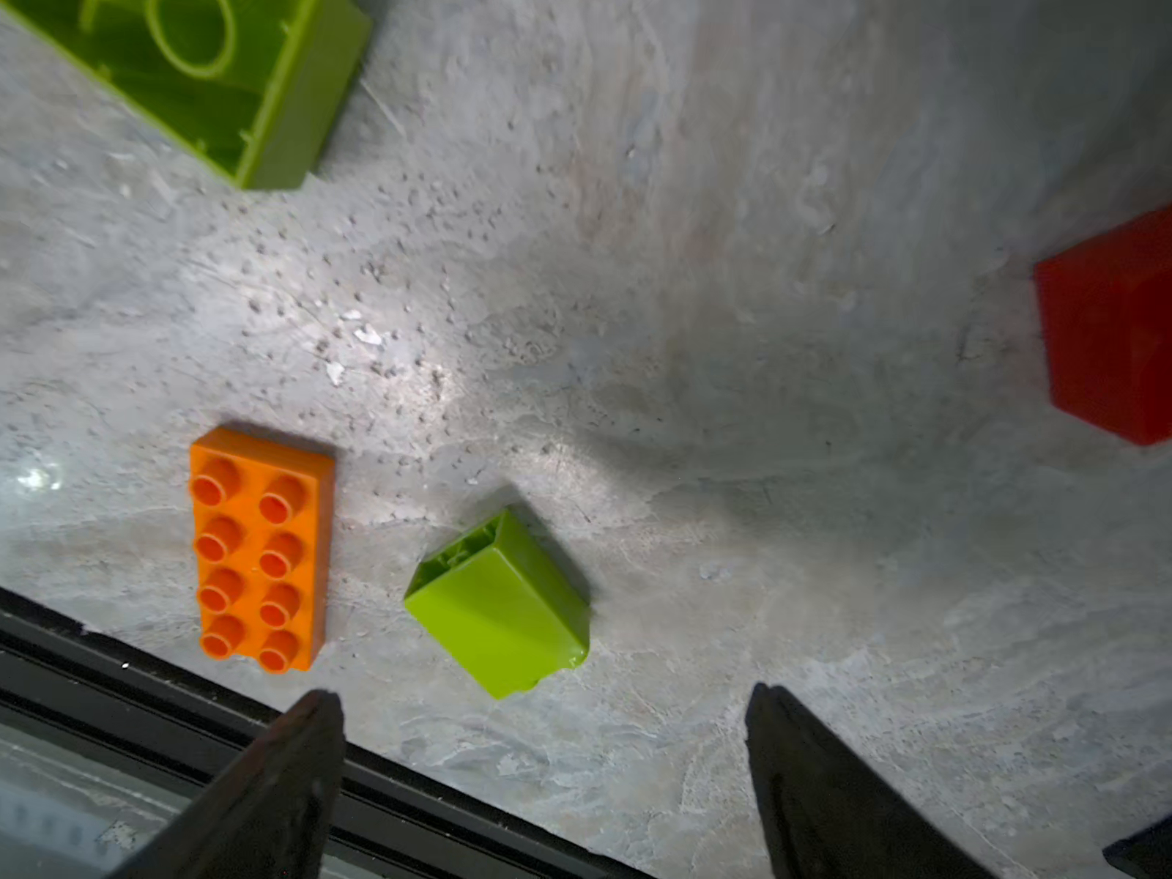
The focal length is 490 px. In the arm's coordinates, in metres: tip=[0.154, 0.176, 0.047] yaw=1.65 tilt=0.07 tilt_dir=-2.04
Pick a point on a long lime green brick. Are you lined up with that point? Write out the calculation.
Long lime green brick: at (490, 596)
Going straight down, the gripper lands at: (545, 609)
Offset right in the image ≈ -0.014 m
Offset up in the image ≈ 0.003 m
Image right, in the arm's axes = (cos(yaw), sin(yaw)) = (cos(1.65), sin(1.65)) = (-0.079, 0.997)
Image up, in the arm's axes = (-sin(yaw), cos(yaw)) = (-0.997, -0.079)
Move = offset right × image right + offset up × image up = -0.014 × (-0.079, 0.997) + 0.003 × (-0.997, -0.079) = (-0.002, -0.014) m
Target = tip + move = (0.154, 0.176) + (-0.002, -0.014) = (0.152, 0.162) m
Length of the move = √((-0.002)² + (-0.014)²) = 0.014 m
Lined up (within 0.02 m)? 0.014 < 0.02, so yes
